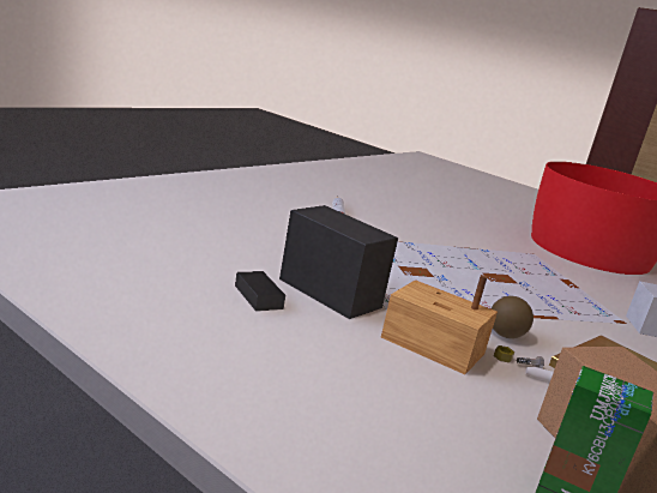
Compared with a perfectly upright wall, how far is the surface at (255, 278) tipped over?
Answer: 90 degrees.
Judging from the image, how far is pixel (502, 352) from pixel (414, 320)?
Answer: 9 cm.
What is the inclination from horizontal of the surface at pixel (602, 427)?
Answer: 90 degrees.
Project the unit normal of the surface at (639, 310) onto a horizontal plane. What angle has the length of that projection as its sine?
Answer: 90 degrees.
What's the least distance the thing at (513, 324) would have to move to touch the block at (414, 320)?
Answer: 4 cm.
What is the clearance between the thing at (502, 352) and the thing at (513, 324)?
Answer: 2 cm.
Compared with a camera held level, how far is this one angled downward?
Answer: 20 degrees.
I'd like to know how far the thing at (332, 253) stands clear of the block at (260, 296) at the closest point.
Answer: 3 cm.
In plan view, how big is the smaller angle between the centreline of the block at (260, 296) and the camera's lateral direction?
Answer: 62 degrees.
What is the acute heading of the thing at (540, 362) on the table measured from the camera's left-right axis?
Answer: 7 degrees.
